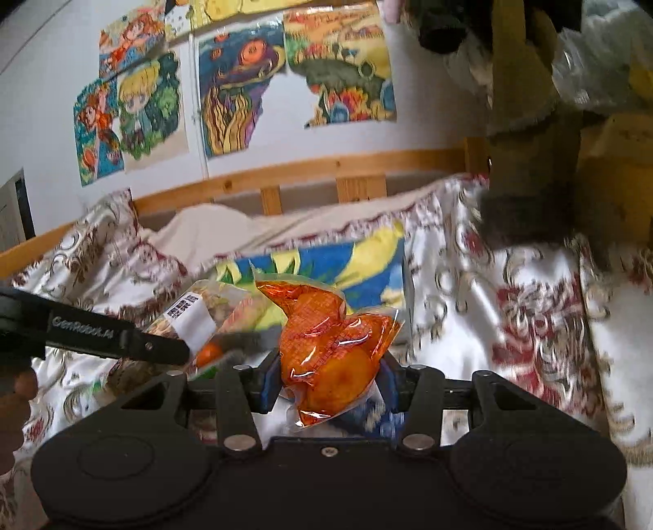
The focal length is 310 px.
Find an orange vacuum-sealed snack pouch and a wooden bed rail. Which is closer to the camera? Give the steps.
Orange vacuum-sealed snack pouch: at (332, 350), depth ~ 12.2 cm
Wooden bed rail: at (359, 175), depth ~ 69.1 cm
Compare the depths: 12.2 < 69.1
Closer: orange vacuum-sealed snack pouch
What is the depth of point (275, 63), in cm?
64.3
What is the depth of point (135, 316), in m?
0.43
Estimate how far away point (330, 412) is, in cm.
11.9
